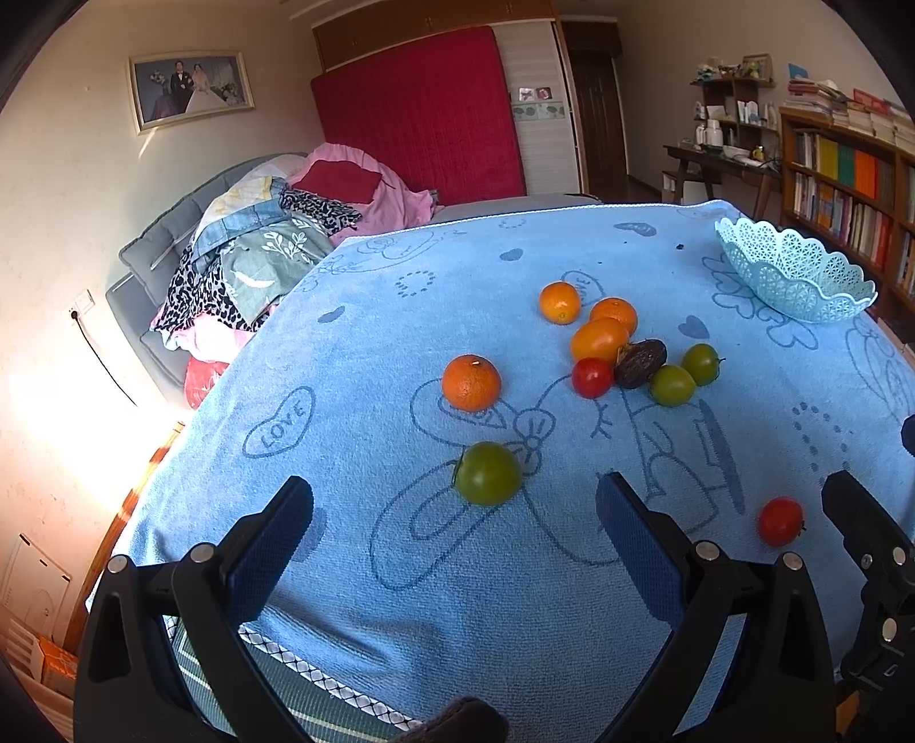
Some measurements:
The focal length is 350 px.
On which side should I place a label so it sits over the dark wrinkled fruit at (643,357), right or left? right
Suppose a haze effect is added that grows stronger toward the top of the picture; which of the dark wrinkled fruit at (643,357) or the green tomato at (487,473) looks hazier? the dark wrinkled fruit
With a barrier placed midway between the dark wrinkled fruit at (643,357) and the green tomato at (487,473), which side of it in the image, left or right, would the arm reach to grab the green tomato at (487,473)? left
